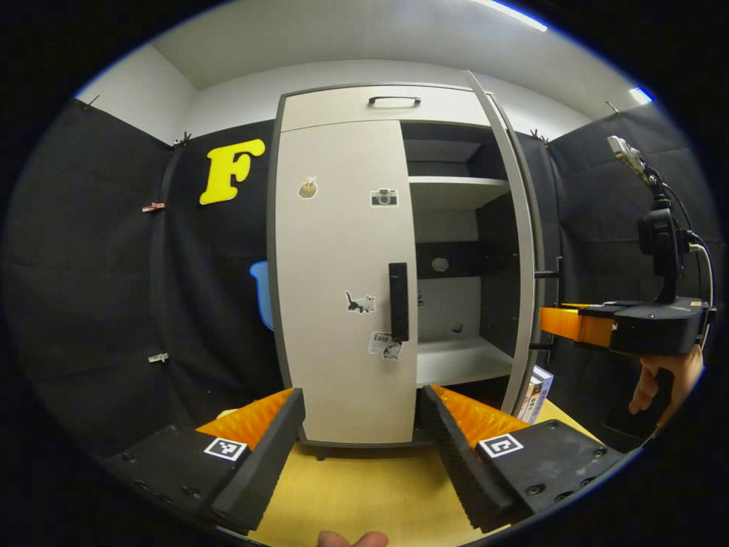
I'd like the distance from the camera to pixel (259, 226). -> The camera is 88.5 centimeters from pixel (259, 226).
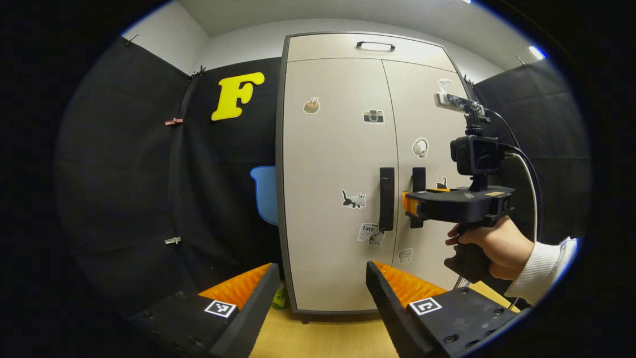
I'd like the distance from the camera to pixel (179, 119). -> The camera is 75.5 centimeters from pixel (179, 119).
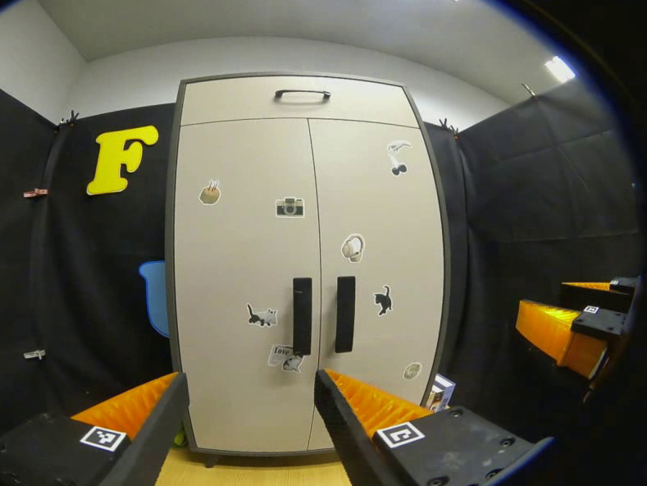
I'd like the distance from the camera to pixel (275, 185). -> The camera is 45.9 centimeters from pixel (275, 185).
